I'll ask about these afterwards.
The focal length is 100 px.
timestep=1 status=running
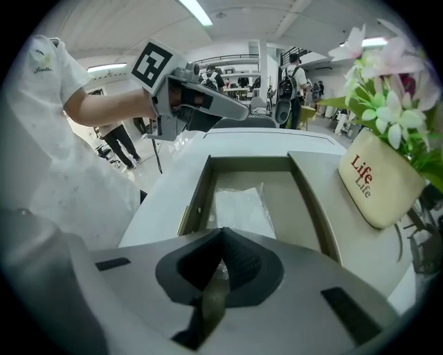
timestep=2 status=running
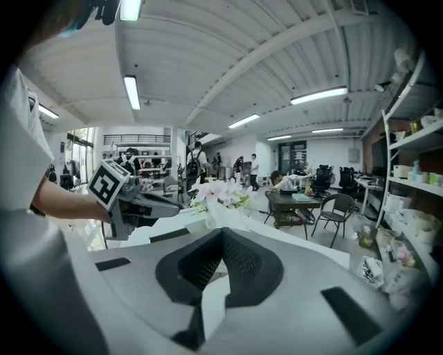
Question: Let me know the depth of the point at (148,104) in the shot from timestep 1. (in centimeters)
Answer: Estimated at 13.8 cm.

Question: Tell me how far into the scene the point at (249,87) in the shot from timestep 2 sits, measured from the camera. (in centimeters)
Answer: The point at (249,87) in the shot from timestep 2 sits about 180.9 cm away.

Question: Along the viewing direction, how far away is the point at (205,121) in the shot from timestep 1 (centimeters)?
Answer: Maybe 17.2 cm.

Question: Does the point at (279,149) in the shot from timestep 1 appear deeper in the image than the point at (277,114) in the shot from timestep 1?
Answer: no

